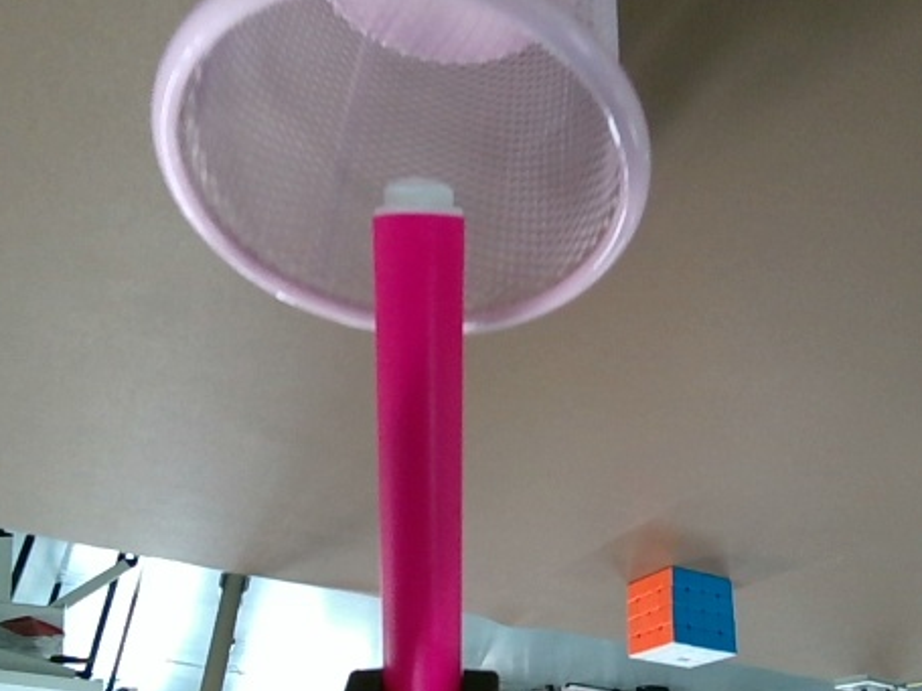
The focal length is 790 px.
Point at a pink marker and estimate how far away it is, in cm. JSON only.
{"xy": [422, 473], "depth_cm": 12.9}
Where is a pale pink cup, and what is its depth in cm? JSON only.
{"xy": [282, 130], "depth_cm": 16.7}
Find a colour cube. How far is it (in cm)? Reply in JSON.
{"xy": [679, 617], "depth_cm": 58.4}
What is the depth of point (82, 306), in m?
0.347
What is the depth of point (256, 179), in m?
0.159
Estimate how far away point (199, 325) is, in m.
0.352
